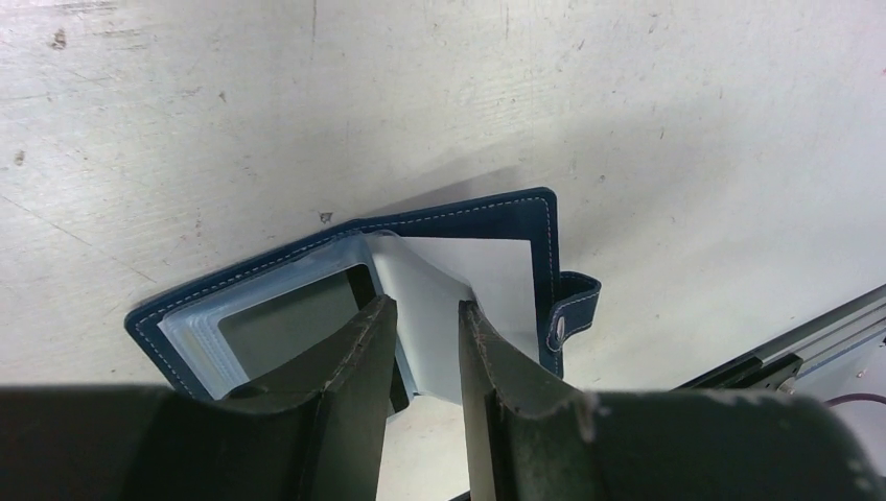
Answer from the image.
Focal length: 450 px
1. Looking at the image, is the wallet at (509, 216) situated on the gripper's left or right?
Right.
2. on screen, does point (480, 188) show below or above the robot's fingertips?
Above.
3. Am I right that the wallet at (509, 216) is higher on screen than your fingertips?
Yes.
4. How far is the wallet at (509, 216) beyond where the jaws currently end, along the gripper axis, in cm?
Approximately 4.0 cm.
